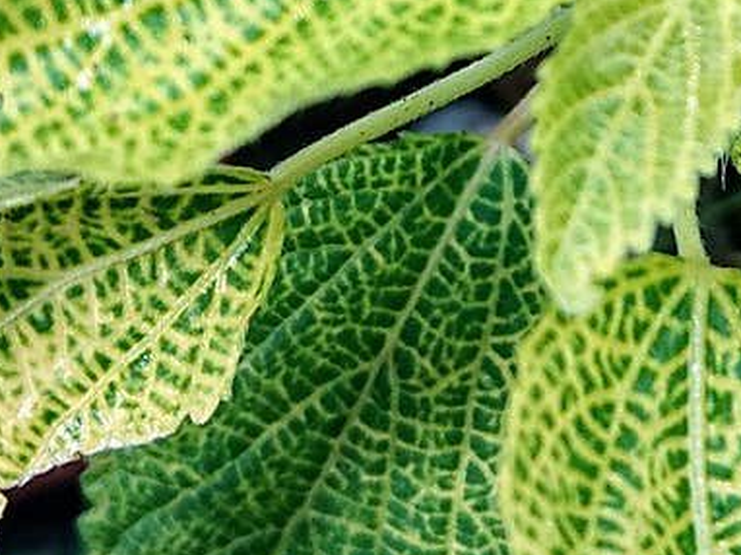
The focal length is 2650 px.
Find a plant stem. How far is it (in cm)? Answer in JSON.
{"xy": [416, 103], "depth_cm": 29.1}
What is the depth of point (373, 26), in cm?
24.2
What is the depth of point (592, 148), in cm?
24.6
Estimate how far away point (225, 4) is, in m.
0.244
